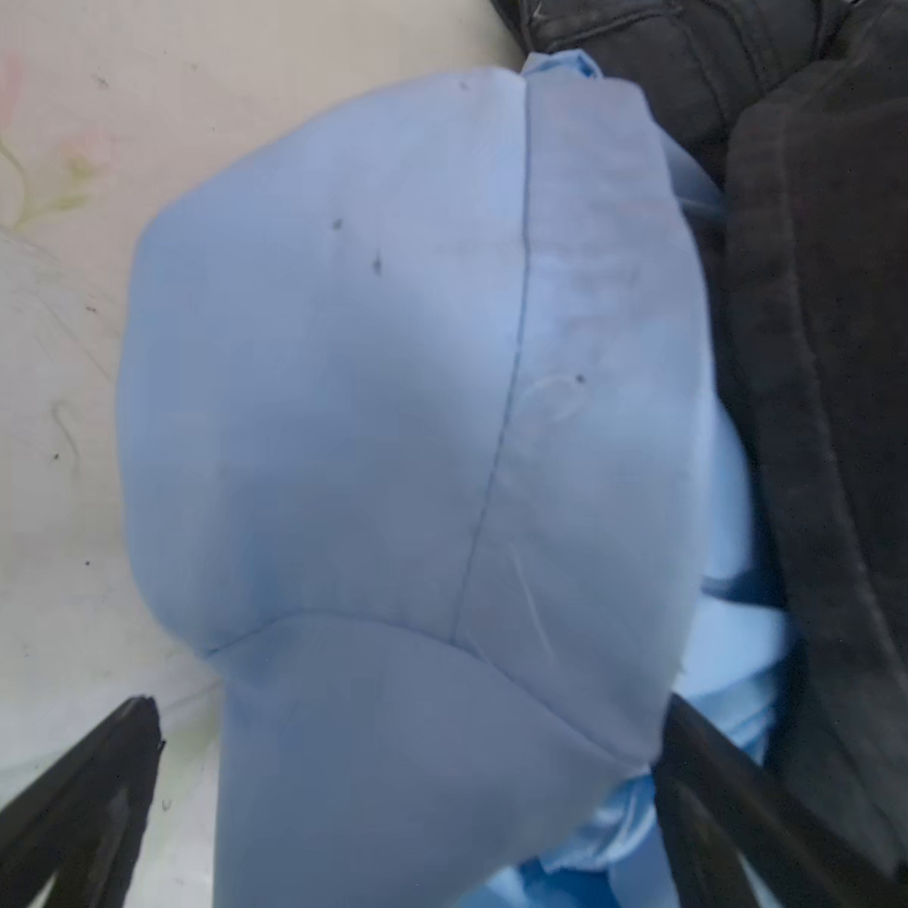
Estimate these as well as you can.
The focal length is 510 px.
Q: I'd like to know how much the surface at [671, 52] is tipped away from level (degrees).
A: 28
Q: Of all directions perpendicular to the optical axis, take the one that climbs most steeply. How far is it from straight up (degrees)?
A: 61
